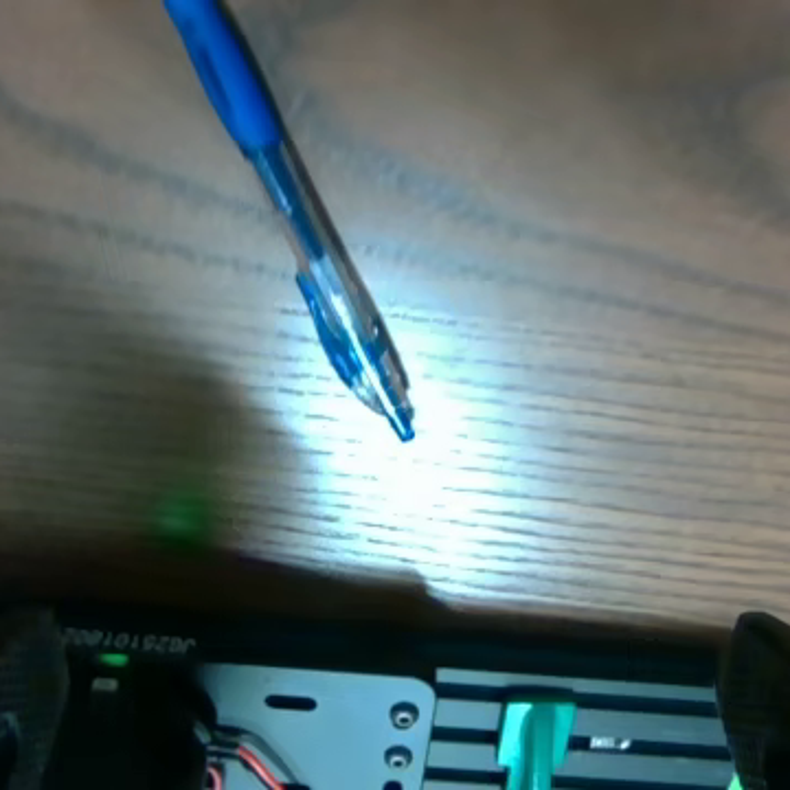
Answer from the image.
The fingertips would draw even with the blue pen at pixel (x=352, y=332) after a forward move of 4.3 inches.
